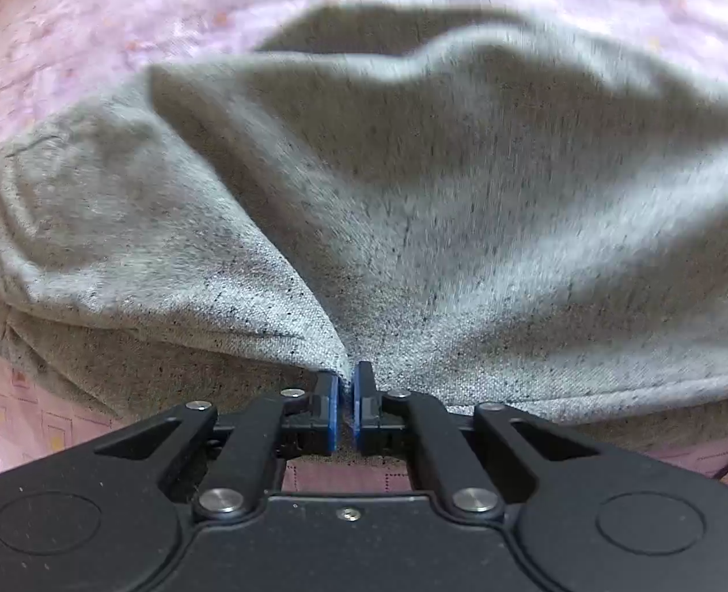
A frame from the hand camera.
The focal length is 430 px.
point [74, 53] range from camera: 27.2 cm
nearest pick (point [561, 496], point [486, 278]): point [561, 496]
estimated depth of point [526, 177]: 15.8 cm
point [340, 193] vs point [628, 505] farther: point [340, 193]
